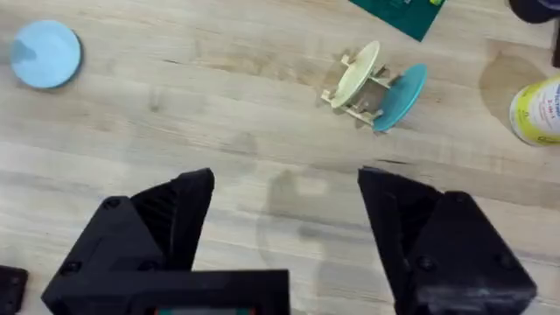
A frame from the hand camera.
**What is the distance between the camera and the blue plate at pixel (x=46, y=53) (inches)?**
21.1 inches

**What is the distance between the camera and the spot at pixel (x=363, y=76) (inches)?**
16.7 inches

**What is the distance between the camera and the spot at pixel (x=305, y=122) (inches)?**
21.1 inches

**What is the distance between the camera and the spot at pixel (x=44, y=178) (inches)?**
20.7 inches

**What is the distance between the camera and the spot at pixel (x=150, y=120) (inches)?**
21.0 inches

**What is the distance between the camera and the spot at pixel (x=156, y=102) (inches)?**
21.1 inches

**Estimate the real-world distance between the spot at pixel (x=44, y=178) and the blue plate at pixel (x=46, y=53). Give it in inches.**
8.3 inches

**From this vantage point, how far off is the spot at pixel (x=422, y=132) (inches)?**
21.1 inches

